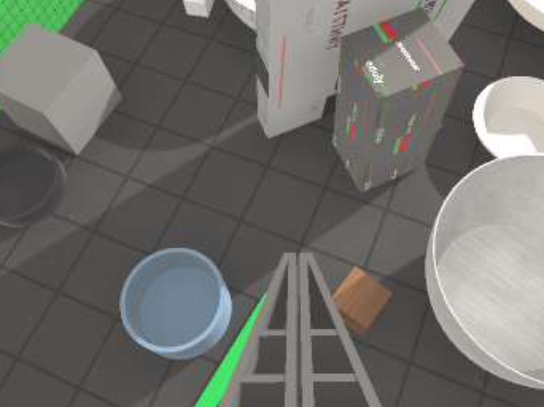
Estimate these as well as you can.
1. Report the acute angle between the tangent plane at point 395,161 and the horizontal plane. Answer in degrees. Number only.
90
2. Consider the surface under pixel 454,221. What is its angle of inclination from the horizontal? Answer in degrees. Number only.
74
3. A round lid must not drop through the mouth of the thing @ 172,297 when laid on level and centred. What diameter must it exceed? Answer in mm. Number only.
60
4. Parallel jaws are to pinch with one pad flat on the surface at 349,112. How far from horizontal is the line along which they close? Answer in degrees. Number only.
0
